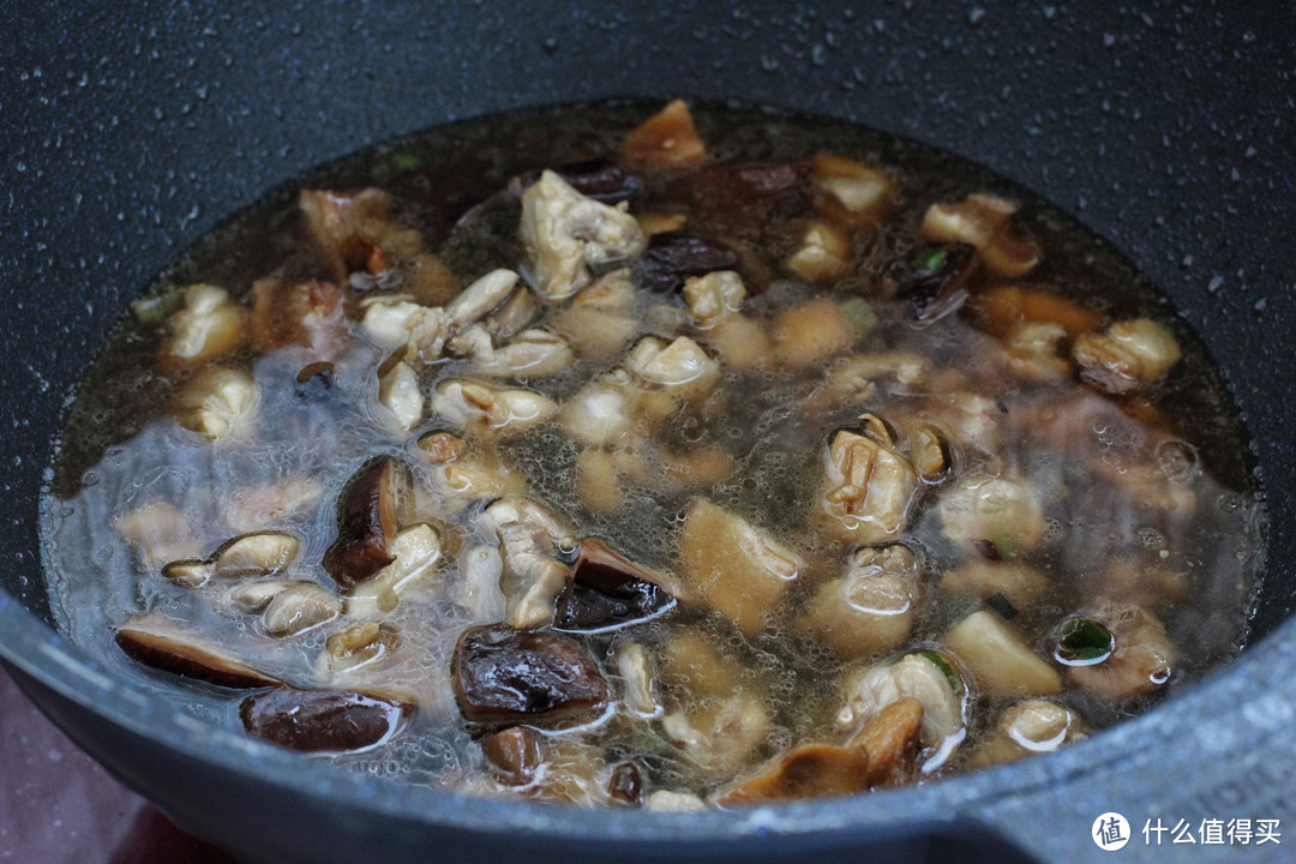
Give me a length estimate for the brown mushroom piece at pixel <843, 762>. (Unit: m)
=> 0.037
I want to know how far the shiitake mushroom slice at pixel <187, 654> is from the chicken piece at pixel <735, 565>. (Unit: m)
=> 0.107
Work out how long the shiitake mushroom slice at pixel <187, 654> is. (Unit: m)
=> 0.032
